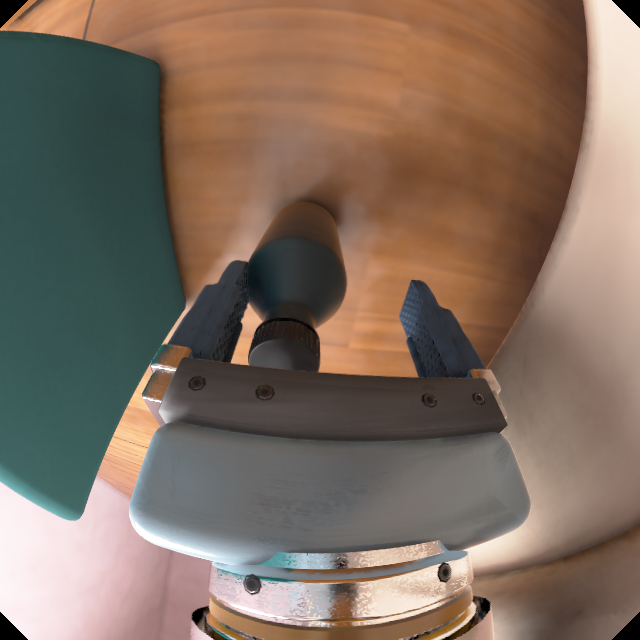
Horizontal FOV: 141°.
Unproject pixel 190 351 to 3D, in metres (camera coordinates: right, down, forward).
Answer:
(-0.043, 0.011, 0.080)

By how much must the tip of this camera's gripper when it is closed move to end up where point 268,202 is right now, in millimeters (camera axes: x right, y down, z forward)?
(-56, -97, 83)

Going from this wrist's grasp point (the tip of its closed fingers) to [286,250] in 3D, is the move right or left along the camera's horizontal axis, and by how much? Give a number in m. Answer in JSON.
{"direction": "left", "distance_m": 0.024}

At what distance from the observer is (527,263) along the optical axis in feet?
0.864

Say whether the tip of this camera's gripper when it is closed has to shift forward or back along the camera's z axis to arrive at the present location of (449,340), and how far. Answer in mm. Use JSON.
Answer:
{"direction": "back", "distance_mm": 49}

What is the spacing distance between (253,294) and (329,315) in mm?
47

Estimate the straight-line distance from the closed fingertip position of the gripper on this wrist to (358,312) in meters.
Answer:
0.167

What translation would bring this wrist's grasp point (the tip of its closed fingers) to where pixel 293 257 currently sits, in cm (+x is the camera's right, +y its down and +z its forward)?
(-2.0, -1.6, -1.4)

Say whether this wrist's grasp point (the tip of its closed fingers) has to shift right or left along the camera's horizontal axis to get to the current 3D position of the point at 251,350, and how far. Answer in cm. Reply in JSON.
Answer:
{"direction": "left", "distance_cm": 3.4}

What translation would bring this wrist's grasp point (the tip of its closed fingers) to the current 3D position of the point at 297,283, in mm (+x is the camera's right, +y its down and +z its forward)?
(-17, -1, -19)

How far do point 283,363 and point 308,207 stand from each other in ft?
0.508

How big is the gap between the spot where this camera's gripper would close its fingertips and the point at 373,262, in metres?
0.140

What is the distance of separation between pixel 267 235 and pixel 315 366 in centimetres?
9.9

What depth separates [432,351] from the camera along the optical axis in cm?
11.3

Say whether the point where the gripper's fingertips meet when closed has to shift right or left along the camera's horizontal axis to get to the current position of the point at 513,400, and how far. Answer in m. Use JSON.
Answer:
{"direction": "right", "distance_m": 0.080}

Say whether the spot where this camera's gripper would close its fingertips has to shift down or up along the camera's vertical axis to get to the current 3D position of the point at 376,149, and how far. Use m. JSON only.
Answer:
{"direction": "up", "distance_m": 0.140}

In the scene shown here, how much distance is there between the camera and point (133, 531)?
1.484 metres

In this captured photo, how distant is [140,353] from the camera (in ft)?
0.653

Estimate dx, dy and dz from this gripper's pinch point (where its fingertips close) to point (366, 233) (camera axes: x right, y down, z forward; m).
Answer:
(0.042, -0.071, 0.102)

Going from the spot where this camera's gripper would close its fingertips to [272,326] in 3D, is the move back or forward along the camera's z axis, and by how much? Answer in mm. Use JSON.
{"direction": "back", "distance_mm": 44}
